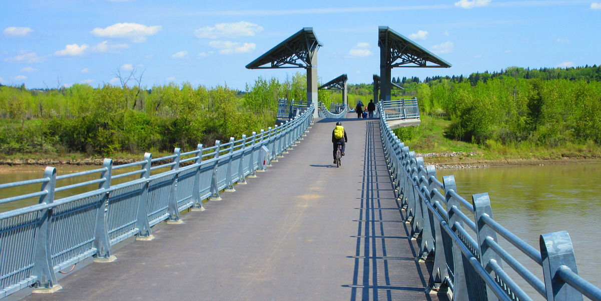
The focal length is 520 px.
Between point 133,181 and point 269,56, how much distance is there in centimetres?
3800

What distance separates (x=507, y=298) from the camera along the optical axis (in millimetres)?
3172

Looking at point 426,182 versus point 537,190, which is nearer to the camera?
point 426,182

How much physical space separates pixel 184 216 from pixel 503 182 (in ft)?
164

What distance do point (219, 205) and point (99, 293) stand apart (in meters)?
6.74

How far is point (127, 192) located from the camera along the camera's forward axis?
8.80 meters

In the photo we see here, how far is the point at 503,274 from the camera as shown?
3330 mm

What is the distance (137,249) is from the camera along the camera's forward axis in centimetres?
869

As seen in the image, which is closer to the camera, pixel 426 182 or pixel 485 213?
pixel 485 213

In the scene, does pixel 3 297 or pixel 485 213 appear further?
pixel 3 297

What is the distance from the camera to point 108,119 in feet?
254

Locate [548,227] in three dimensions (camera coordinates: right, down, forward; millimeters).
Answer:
(14834, 4585, 31391)

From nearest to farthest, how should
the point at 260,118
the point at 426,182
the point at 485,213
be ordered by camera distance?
the point at 485,213 < the point at 426,182 < the point at 260,118

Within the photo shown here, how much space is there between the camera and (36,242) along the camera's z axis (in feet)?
21.1

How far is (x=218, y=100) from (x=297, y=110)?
3960 cm

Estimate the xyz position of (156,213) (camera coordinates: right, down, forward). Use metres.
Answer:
(-2.79, 1.21, 10.13)

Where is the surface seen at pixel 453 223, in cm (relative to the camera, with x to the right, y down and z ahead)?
(149, 71, 509)

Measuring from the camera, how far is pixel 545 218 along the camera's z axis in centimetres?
3422

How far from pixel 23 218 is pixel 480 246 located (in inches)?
203

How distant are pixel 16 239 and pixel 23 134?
81548 mm

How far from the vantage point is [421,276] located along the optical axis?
710 centimetres

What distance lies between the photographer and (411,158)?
10.8 metres

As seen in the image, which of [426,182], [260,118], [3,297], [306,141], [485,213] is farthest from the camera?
[260,118]
